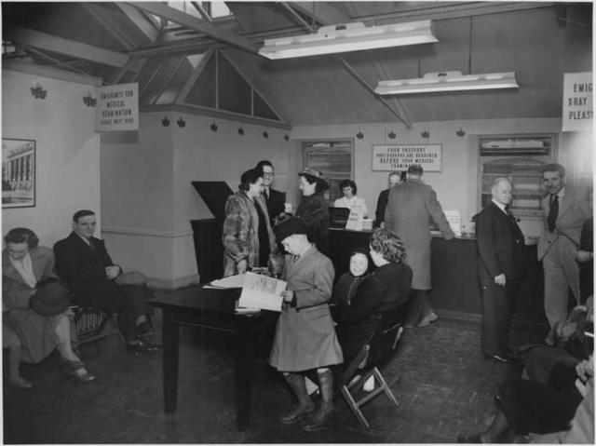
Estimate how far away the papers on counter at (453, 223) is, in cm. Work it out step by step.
Edge pixels: (452, 209), (456, 237)
True size ~ 32.0 cm
Size in pixels = sqrt((456 - 452)**2 + (237 - 209)**2) = 28 px
Focal length ~ 570 px
Distance from the camera = focal length * true size / size in pixels = 570 * 32.0 / 28 = 651.4 cm
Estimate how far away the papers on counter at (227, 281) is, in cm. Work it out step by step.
Edge pixels: (208, 283), (243, 280)
True size ~ 25.9 cm
Size in pixels = sqrt((243 - 208)**2 + (283 - 280)**2) = 35 px
Distance from the camera = focal length * true size / size in pixels = 570 * 25.9 / 35 = 421.8 cm
